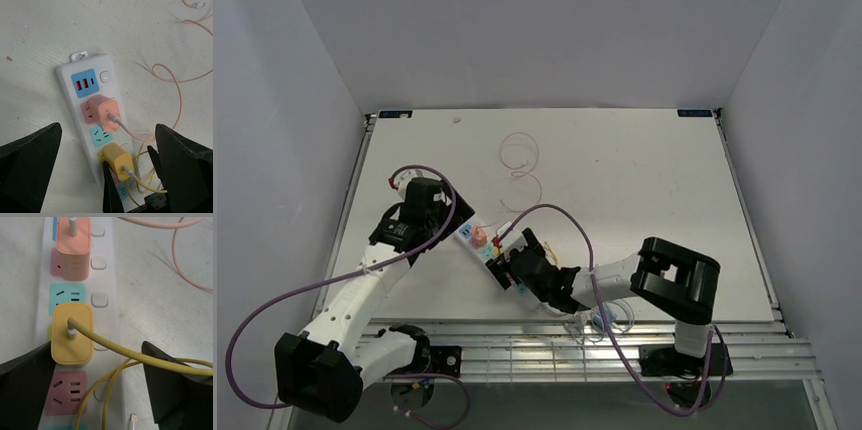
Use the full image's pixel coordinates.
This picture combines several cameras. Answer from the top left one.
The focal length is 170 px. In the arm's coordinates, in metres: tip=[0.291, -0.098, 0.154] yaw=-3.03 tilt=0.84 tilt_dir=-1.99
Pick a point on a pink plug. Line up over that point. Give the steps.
Pink plug: pixel (103, 111)
Spot straight below the gripper: (70, 107)
Error right in the picture ≈ 0.028 m
Error up in the picture ≈ -0.001 m
Picture right, in the arm's axes = (cos(yaw), sin(yaw)) = (cos(-3.03), sin(-3.03)) = (-0.994, -0.111)
Picture up, in the arm's axes = (-sin(yaw), cos(yaw)) = (0.111, -0.994)
Move = error right × picture right + error up × picture up = 0.028 × (-0.994, -0.111) + (-0.001) × (0.111, -0.994) = (-0.028, -0.002) m
New position = tip + move = (0.291, -0.098) + (-0.028, -0.002) = (0.263, -0.100) m
Distance to move = √((-0.028)² + (-0.002)²) = 0.028 m
Lined up before the move (within 0.02 m)? 0.028 ≥ 0.02, so no
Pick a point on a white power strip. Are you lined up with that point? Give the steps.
White power strip: pixel (77, 66)
Spot straight below the gripper: (70, 107)
Error right in the picture ≈ 0.011 m
Error up in the picture ≈ 0.055 m
Picture right, in the arm's axes = (cos(yaw), sin(yaw)) = (cos(-3.03), sin(-3.03)) = (-0.994, -0.111)
Picture up, in the arm's axes = (-sin(yaw), cos(yaw)) = (0.111, -0.994)
Move = error right × picture right + error up × picture up = 0.011 × (-0.994, -0.111) + 0.055 × (0.111, -0.994) = (-0.005, -0.056) m
New position = tip + move = (0.291, -0.098) + (-0.005, -0.056) = (0.286, -0.154) m
Distance to move = √((-0.005)² + (-0.056)²) = 0.056 m
Lined up (within 0.02 m)? 0.056 ≥ 0.02, so no
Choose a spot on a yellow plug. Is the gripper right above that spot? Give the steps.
Yellow plug: pixel (117, 160)
Spot straight below the gripper: (70, 107)
Error right in the picture ≈ 0.050 m
Error up in the picture ≈ -0.075 m
Picture right, in the arm's axes = (cos(yaw), sin(yaw)) = (cos(-3.03), sin(-3.03)) = (-0.994, -0.111)
Picture up, in the arm's axes = (-sin(yaw), cos(yaw)) = (0.111, -0.994)
Move = error right × picture right + error up × picture up = 0.050 × (-0.994, -0.111) + (-0.075) × (0.111, -0.994) = (-0.058, 0.069) m
New position = tip + move = (0.291, -0.098) + (-0.058, 0.069) = (0.233, -0.029) m
Distance to move = √((-0.058)² + 0.069²) = 0.090 m
Lined up (within 0.02 m)? 0.090 ≥ 0.02, so no
